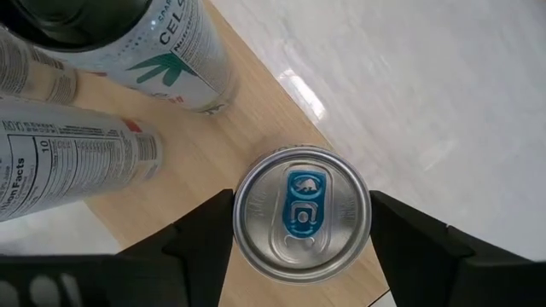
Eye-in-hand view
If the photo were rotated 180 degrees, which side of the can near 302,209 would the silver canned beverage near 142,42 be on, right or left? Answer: Right
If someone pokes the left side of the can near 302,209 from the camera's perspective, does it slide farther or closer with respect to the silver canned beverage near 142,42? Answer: Farther
